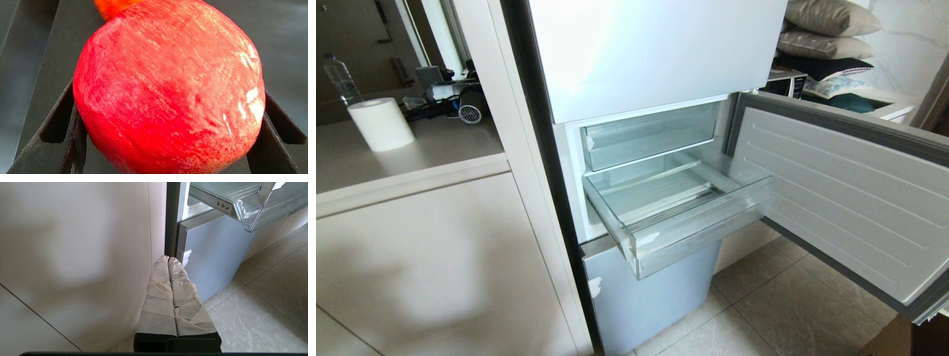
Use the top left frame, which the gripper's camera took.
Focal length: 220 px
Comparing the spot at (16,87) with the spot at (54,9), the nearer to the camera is the spot at (16,87).
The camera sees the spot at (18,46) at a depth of seven inches.
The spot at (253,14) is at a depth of seven inches.
